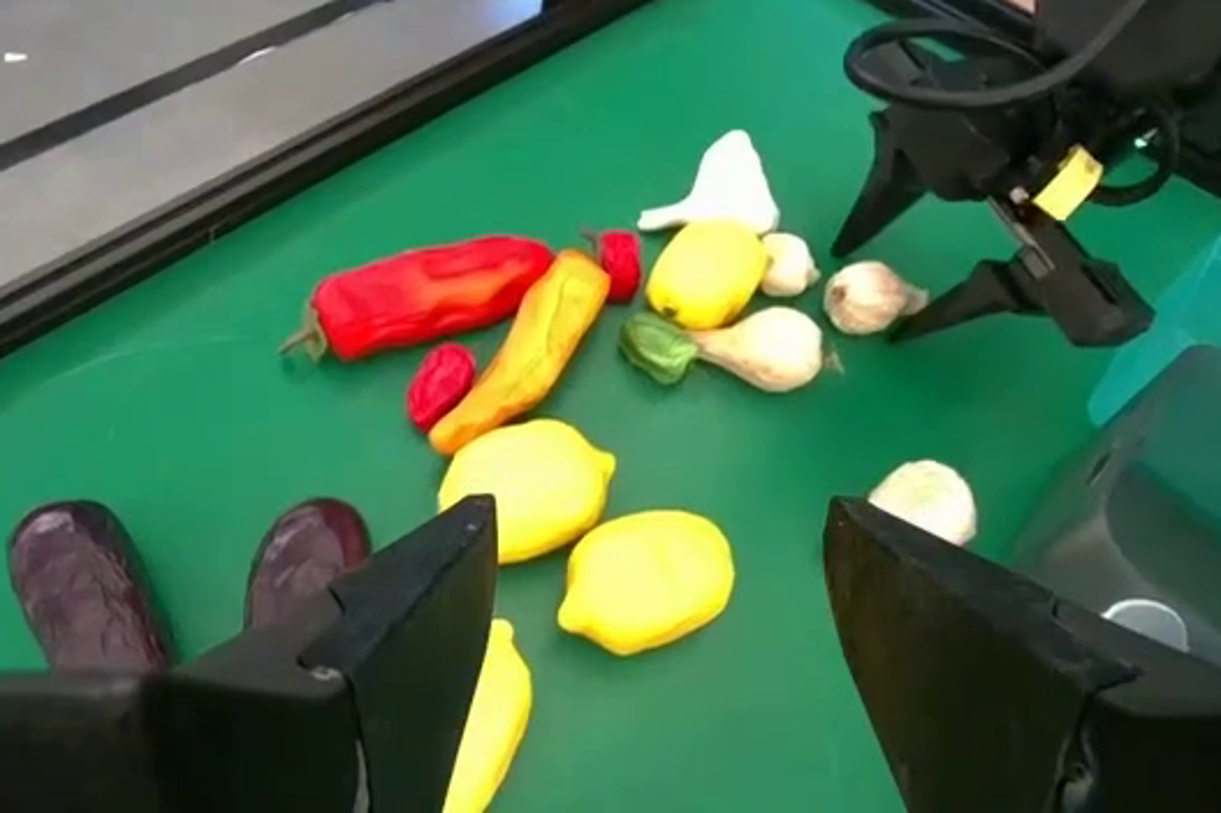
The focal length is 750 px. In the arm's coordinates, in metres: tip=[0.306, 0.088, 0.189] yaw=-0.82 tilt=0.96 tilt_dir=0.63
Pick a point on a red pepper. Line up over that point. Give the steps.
Red pepper: pixel (434, 293)
Going straight down, the gripper lands at: (518, 755)
Error right in the image ≈ -0.047 m
Error up in the image ≈ 0.182 m
Image right, in the arm's axes = (cos(yaw), sin(yaw)) = (cos(-0.82), sin(-0.82)) = (0.682, -0.731)
Image up, in the arm's axes = (-sin(yaw), cos(yaw)) = (0.731, 0.682)
Move = error right × image right + error up × image up = -0.047 × (0.682, -0.731) + 0.182 × (0.731, 0.682) = (0.101, 0.158) m
Target = tip + move = (0.306, 0.088) + (0.101, 0.158) = (0.407, 0.246) m
Length of the move = √(0.101² + 0.158²) = 0.188 m
Already lined up (within 0.02 m)? 0.188 ≥ 0.02, so no
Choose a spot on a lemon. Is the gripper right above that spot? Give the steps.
Lemon: pixel (649, 573)
Going straight down, the gripper lands at: (518, 755)
Error right in the image ≈ 0.041 m
Error up in the image ≈ 0.052 m
Image right, in the arm's axes = (cos(yaw), sin(yaw)) = (cos(-0.82), sin(-0.82)) = (0.682, -0.731)
Image up, in the arm's axes = (-sin(yaw), cos(yaw)) = (0.731, 0.682)
Move = error right × image right + error up × image up = 0.041 × (0.682, -0.731) + 0.052 × (0.731, 0.682) = (0.066, 0.005) m
Target = tip + move = (0.306, 0.088) + (0.066, 0.005) = (0.372, 0.093) m
Length of the move = √(0.066² + 0.005²) = 0.066 m
Lined up (within 0.02 m)? 0.066 ≥ 0.02, so no
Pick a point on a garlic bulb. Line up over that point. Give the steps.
Garlic bulb: pixel (867, 299)
Going straight down, the gripper lands at: (518, 755)
Error right in the image ≈ 0.168 m
Error up in the image ≈ 0.211 m
Image right, in the arm's axes = (cos(yaw), sin(yaw)) = (cos(-0.82), sin(-0.82)) = (0.682, -0.731)
Image up, in the arm's axes = (-sin(yaw), cos(yaw)) = (0.731, 0.682)
Move = error right × image right + error up × image up = 0.168 × (0.682, -0.731) + 0.211 × (0.731, 0.682) = (0.269, 0.021) m
Target = tip + move = (0.306, 0.088) + (0.269, 0.021) = (0.575, 0.109) m
Length of the move = √(0.269² + 0.021²) = 0.270 m
Already lined up (within 0.02 m)? 0.270 ≥ 0.02, so no
